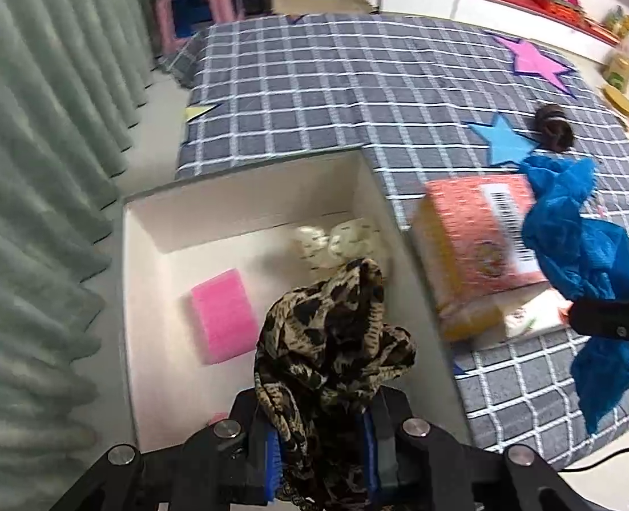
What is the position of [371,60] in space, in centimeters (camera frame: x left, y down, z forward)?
(-9.0, -31.2, 49.2)

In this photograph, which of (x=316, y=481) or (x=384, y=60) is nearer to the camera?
(x=316, y=481)

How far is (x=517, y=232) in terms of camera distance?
0.606 feet

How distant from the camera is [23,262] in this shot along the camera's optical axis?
0.55m

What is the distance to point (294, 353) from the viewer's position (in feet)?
0.29

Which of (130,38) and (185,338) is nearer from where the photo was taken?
(185,338)

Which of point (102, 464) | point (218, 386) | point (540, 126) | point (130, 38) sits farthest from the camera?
point (130, 38)

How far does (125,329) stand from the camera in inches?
8.09

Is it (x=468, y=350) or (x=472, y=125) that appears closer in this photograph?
(x=468, y=350)

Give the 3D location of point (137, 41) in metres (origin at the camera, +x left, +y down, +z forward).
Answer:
(0.716, -0.877, 1.093)

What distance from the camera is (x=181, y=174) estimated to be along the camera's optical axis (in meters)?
0.38

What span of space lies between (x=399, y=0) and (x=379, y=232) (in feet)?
5.89

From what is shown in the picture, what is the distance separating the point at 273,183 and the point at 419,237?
5.25 inches

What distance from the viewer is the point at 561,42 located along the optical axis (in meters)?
1.52

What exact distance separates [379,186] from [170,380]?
0.774ft

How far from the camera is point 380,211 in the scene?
0.27 meters

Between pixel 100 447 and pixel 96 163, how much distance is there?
2.690ft

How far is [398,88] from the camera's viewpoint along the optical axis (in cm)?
46.0

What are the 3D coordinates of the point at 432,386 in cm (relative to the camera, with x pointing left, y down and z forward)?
(-8.4, 9.2, 22.5)

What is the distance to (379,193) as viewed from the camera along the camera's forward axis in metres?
0.26

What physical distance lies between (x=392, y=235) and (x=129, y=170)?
3.733ft

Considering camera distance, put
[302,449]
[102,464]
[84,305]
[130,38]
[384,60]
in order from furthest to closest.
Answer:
1. [130,38]
2. [84,305]
3. [384,60]
4. [302,449]
5. [102,464]

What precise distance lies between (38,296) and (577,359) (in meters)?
0.91
